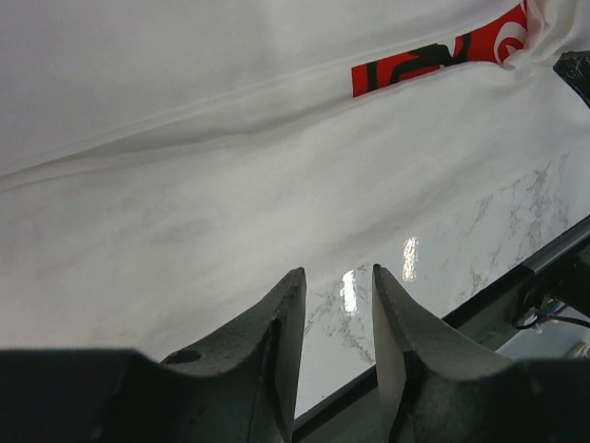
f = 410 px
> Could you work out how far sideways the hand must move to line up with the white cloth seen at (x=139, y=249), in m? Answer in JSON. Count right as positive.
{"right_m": -0.093}
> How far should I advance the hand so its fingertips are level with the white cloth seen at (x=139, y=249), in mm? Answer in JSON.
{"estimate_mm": 33}
